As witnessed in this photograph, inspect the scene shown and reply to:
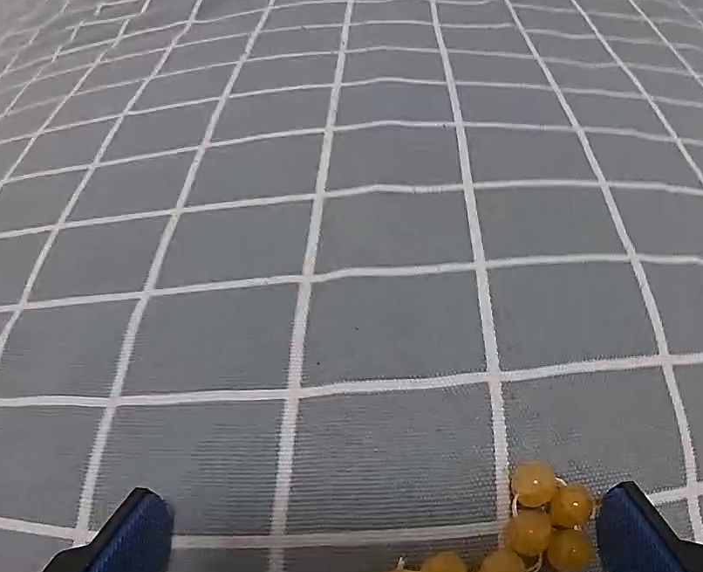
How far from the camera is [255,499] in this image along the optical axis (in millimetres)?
113

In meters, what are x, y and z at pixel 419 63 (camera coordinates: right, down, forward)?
(0.031, -0.107, 0.240)

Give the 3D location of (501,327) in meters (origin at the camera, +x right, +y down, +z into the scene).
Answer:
(0.040, 0.011, 0.139)

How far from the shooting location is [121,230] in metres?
0.18

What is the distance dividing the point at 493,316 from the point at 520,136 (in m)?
0.09

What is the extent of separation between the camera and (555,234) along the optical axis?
0.16 m

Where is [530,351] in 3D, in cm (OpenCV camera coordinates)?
(4.6, 1.6, 13.3)

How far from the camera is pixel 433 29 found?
0.878 ft

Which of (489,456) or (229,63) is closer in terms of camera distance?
(489,456)

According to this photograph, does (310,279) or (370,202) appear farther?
(370,202)

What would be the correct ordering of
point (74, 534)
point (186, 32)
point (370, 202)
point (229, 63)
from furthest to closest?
point (186, 32), point (229, 63), point (370, 202), point (74, 534)

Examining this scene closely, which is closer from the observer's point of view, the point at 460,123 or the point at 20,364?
the point at 20,364

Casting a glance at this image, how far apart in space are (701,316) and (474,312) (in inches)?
2.82

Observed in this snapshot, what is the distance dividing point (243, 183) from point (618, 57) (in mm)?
217

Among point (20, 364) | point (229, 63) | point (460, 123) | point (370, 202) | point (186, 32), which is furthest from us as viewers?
point (186, 32)

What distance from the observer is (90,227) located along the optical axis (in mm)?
179

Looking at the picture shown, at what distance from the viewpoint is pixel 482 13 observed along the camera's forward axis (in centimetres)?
28.5

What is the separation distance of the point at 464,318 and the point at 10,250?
0.548ft

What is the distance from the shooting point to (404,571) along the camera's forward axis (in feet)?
0.32

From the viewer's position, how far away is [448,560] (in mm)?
98

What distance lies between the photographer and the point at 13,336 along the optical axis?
0.489 feet

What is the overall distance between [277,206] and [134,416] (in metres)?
0.08

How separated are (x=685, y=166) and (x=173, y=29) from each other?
0.29 m
